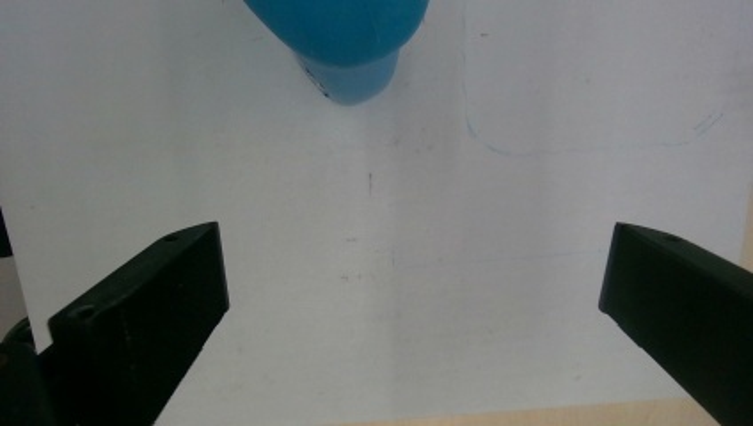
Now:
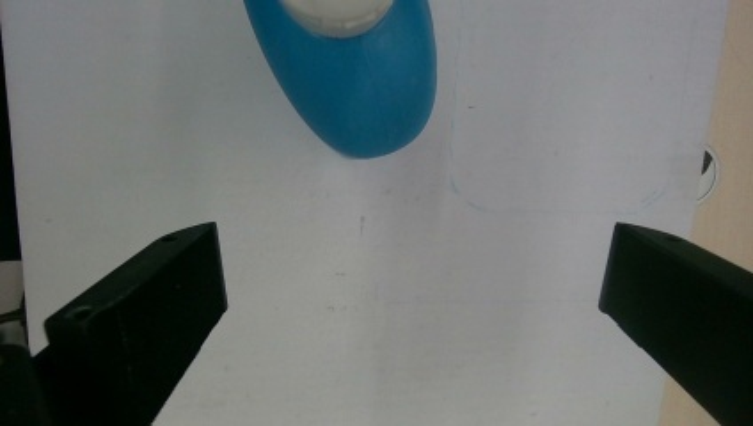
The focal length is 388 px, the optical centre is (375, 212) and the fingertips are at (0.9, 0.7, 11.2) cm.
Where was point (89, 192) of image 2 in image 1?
[71, 173]
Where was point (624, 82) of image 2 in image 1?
out of view
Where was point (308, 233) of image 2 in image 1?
[312, 197]
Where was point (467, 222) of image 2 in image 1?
[488, 169]
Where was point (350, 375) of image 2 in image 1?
[372, 348]
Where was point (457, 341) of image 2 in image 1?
[484, 304]
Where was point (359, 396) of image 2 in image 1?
[383, 370]
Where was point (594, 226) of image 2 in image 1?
[634, 162]
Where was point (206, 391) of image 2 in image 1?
[222, 375]
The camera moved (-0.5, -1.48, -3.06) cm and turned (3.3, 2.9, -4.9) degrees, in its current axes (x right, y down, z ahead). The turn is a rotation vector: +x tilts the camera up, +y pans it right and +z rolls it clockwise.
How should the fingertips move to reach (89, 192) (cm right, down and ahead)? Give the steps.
In image 1: (71, 173)
Lens distortion: small
Without the rotation = (71, 173) rotated by (-3.3, -2.9, 4.9) degrees = (44, 167)
Disparity in x = 44 - 89 = -45 px
Pixels from centre = 44 - 375 = -331 px
Depth = (focal length · move right - pixels from centre · move ahead) / disparity = (388 · (-0.5) - (-331) · (-3.06)) / (-45) = (-194 - 1012.86) / (-45) = -1206.86 / (-45) = 26.8 cm
Right of the camera ≈ -20.0 cm
Down from the camera ≈ -1.4 cm
From the fingertips = (right, down, depth) - fingertips = (-20.0, -1.4, 26.8) - (0.9, 0.7, 11.2) = (-20.9, -2.1, 15.6) cm
Would the fingertips close on that exact spot? no
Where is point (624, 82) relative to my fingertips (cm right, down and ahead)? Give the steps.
In image 1: out of view, so can't triangulate
Estimated depth ≈ 28.7 cm
Right of the camera ≈ 18.6 cm
Down from the camera ≈ -9.7 cm
From the fingertips = (right, down, depth) - fingertips = (18.6, -9.7, 28.7) - (0.9, 0.7, 11.2) = (17.7, -10.4, 17.5) cm
Would the fingertips close on that exact spot? no
